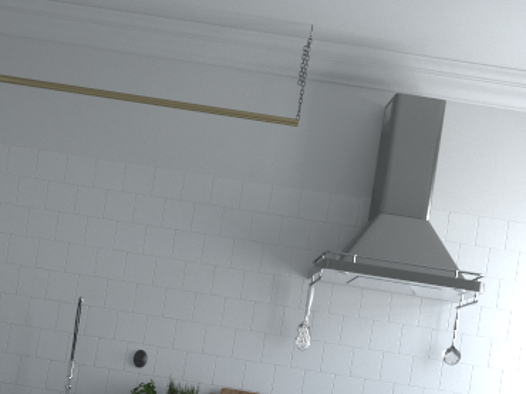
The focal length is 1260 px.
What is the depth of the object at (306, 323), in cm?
695.4
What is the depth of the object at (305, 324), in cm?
698.7
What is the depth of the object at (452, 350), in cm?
695.7
